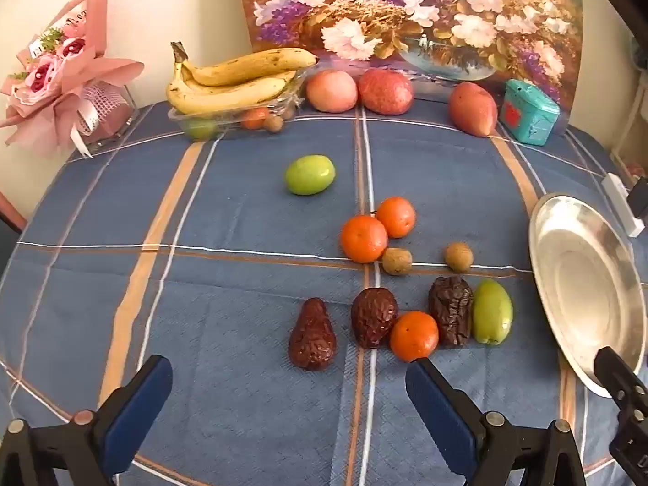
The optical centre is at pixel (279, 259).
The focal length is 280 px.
Question: Where would the tangerine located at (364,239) be in the camera's coordinate system (x right, y down, z forward)? Give x, y, z in mm.
Answer: (62, -28, 217)

